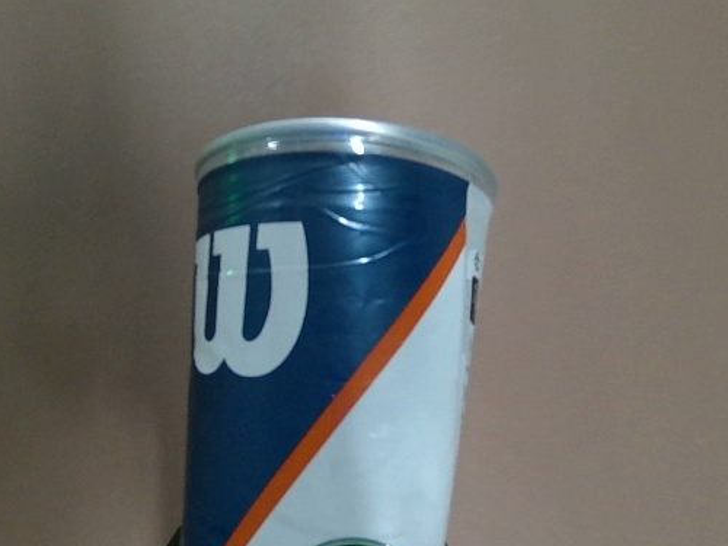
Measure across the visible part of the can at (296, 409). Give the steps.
True size ~ 5.8 cm
Edges: (190, 404), (460, 417)
Size in the image = sqrt((460 - 190)**2 + (417 - 404)**2) = 270 px
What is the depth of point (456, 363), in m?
0.119
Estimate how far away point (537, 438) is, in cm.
23.3
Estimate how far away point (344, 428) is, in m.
0.109
